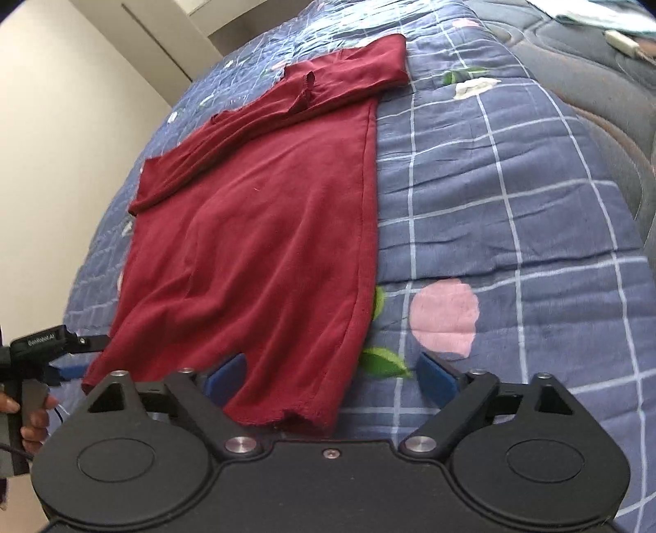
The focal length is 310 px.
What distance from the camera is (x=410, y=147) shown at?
23.7 cm

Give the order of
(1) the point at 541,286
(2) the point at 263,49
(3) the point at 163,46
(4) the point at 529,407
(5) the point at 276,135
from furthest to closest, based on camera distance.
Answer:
1. (3) the point at 163,46
2. (2) the point at 263,49
3. (5) the point at 276,135
4. (1) the point at 541,286
5. (4) the point at 529,407

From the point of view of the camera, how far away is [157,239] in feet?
1.185

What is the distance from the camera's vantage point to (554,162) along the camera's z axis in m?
0.163

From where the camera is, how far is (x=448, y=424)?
0.063 meters

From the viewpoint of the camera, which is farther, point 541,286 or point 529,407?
point 541,286

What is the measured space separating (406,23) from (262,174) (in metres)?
0.411

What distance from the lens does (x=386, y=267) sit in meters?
0.196

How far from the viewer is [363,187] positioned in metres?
0.223

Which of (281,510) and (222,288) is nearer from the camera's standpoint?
(281,510)

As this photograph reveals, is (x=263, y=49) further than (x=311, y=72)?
Yes

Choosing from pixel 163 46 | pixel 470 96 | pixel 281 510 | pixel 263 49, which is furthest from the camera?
pixel 163 46

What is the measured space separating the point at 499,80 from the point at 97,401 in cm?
37.4

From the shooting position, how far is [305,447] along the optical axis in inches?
2.20

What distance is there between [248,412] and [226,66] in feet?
3.613

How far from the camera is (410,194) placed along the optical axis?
214 millimetres

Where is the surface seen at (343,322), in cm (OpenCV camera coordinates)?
(0.6, 2.3, 17.9)

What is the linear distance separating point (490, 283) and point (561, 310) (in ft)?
0.151

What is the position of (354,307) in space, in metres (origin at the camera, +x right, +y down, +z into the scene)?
(0.013, 0.014, 0.180)

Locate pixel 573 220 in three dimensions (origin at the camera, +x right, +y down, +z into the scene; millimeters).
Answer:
(151, -39, 145)

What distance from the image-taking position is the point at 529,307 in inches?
5.68

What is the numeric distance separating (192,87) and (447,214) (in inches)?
45.62

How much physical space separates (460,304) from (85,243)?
5.340ft
